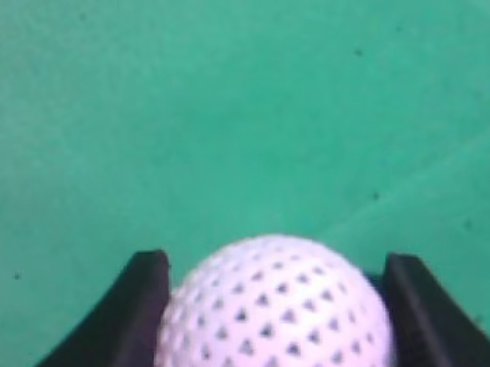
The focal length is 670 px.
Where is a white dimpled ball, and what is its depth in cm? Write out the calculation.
Location: (275, 363)
Edge pixels: (155, 358), (395, 358)
Size in the image = 395 - 155 = 240 px
True size ≈ 3.5 cm
Depth = focal length * true size / size in the image = 670 * 3.5 / 240 = 9.8 cm
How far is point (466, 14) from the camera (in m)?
0.127
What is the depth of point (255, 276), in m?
0.098
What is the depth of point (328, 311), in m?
0.096
